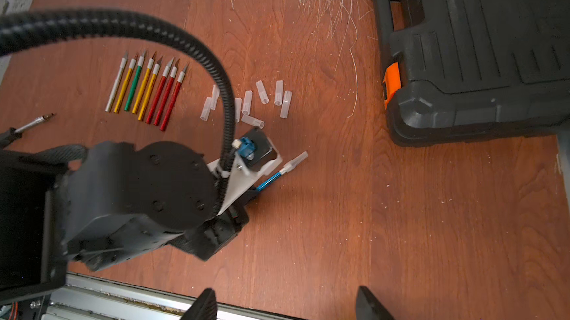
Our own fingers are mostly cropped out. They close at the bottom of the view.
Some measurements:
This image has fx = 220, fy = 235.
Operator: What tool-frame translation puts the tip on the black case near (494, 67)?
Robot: right by 22 cm; up by 8 cm; forward by 20 cm
